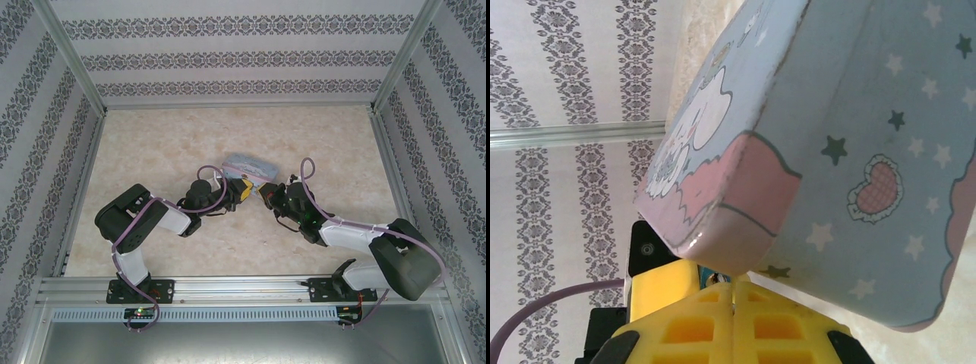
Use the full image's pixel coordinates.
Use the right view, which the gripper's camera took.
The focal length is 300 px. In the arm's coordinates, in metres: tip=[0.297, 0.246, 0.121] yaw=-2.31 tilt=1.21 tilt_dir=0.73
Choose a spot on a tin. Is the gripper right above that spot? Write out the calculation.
Tin: at (870, 114)
Where the gripper would land: (968, 233)
Offset right in the image ≈ 0.014 m (measured in the arm's xy plane; from this camera angle, the point appears left of the landing spot)
Offset up in the image ≈ 0.057 m
Image right, in the arm's axes = (cos(yaw), sin(yaw)) = (cos(-2.31), sin(-2.31)) = (-0.674, -0.739)
Image up, in the arm's axes = (-sin(yaw), cos(yaw)) = (0.739, -0.674)
Move = offset right × image right + offset up × image up = 0.014 × (-0.674, -0.739) + 0.057 × (0.739, -0.674) = (0.033, -0.049) m
New position = tip + move = (0.297, 0.246) + (0.033, -0.049) = (0.330, 0.197) m
Distance to move = √(0.033² + (-0.049)²) = 0.059 m
Lined up (within 0.02 m)? 0.059 ≥ 0.02, so no
